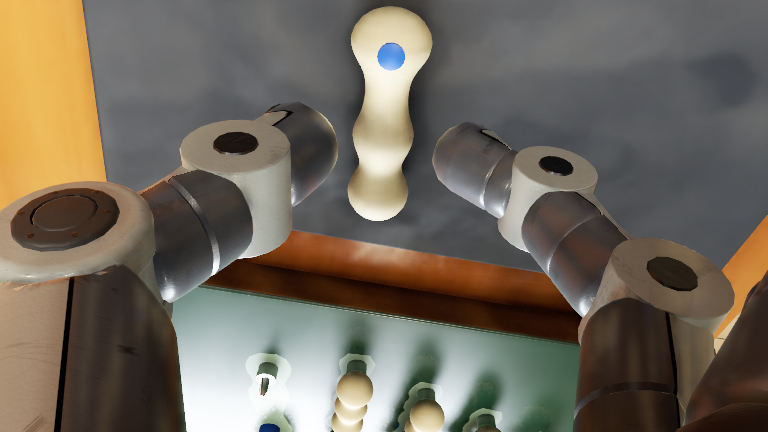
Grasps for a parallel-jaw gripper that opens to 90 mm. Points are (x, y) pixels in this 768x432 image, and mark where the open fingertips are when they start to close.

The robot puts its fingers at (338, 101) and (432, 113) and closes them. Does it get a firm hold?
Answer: Yes

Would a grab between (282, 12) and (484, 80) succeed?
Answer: Yes

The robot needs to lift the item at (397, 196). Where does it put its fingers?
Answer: [[325, 109], [442, 116]]

